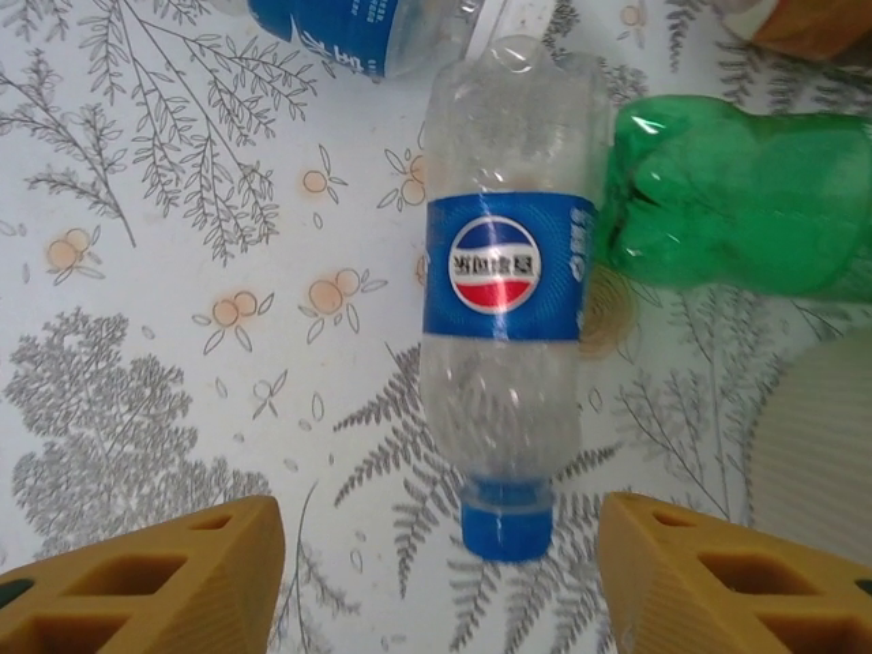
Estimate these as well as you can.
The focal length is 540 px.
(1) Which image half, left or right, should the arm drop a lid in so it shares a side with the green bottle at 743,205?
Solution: right
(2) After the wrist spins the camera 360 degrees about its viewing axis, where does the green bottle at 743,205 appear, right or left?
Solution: right
